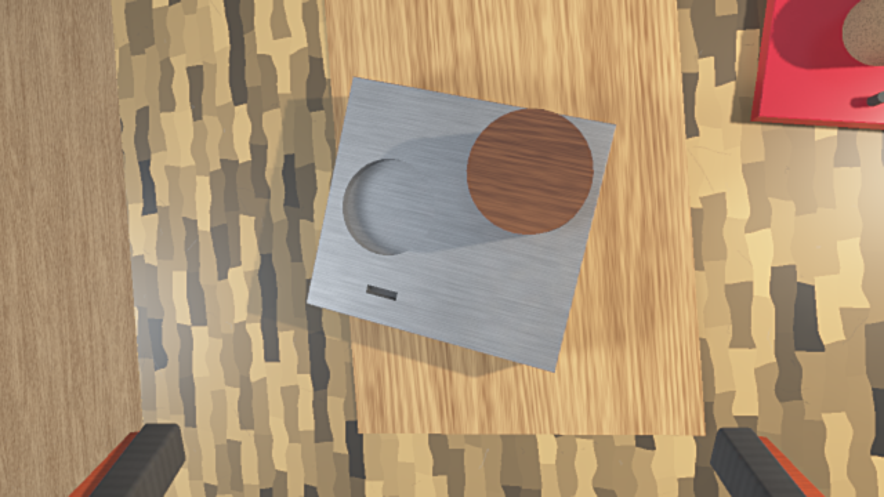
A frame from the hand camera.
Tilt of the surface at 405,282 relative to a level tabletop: 0 deg
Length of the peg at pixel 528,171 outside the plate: 0.04 metres
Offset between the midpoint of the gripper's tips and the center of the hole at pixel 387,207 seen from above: 0.09 metres
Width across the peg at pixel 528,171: 0.05 metres
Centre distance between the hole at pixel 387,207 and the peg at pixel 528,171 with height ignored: 0.08 metres
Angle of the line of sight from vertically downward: 13 deg
